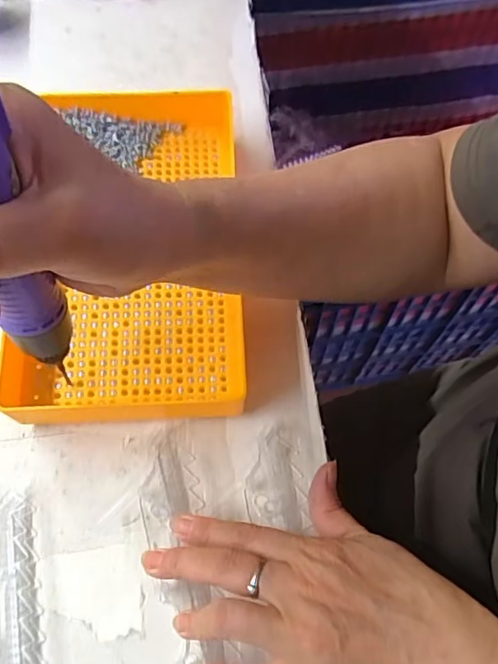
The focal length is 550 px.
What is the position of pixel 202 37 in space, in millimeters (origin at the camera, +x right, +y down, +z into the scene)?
(-39, -247, 515)

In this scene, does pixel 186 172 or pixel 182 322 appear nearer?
pixel 182 322

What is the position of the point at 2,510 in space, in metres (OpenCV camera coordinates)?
(-0.146, 0.107, 0.320)

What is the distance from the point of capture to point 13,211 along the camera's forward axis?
196mm

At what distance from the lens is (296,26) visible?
107.1 cm

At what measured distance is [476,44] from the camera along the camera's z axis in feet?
3.87

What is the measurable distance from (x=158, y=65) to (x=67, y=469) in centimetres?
34.6

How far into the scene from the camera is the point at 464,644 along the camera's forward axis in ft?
0.76

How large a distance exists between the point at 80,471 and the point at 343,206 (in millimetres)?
222

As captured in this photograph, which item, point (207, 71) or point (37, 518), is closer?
point (37, 518)

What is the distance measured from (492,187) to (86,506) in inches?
11.49

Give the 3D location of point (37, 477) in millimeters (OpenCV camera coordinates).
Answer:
(-132, 92, 337)

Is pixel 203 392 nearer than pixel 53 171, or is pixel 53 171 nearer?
pixel 53 171

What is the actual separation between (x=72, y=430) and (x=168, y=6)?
1.285ft

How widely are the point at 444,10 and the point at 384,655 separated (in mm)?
1168

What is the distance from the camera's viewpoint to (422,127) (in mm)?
1389

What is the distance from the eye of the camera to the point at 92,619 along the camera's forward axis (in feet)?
0.99

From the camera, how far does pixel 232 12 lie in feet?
1.76

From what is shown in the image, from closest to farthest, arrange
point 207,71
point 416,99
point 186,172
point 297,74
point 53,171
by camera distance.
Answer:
point 53,171, point 186,172, point 207,71, point 297,74, point 416,99

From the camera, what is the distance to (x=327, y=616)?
242 millimetres

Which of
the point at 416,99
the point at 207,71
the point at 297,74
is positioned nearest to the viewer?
the point at 207,71

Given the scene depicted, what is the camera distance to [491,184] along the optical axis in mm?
300

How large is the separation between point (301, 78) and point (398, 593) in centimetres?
110.8
